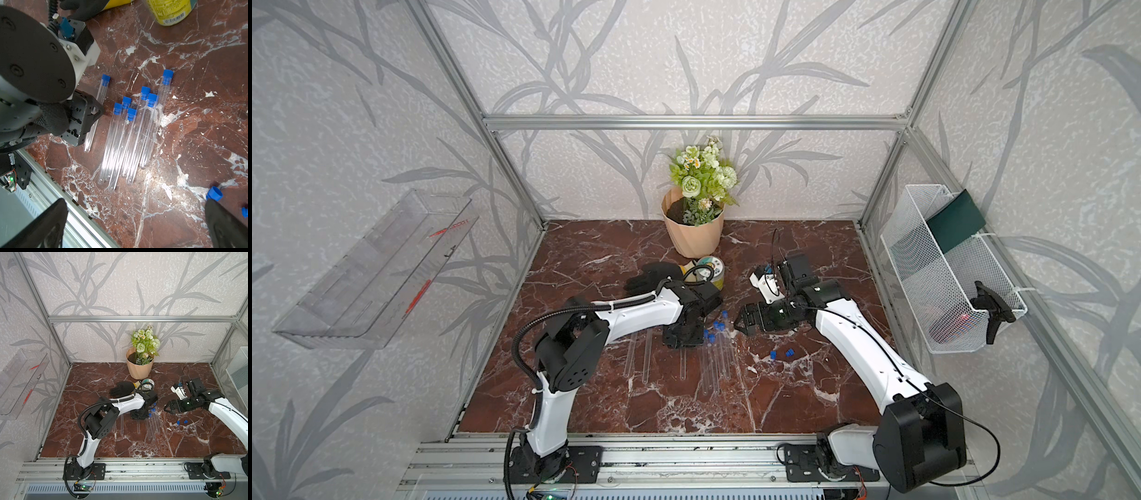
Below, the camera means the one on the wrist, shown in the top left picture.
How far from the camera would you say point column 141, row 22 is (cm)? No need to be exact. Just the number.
25
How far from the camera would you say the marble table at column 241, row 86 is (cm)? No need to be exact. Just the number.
18
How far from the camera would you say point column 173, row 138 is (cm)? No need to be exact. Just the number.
22
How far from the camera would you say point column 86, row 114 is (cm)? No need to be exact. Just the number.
19
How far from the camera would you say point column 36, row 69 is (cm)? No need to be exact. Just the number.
10
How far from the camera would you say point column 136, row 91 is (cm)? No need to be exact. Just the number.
26
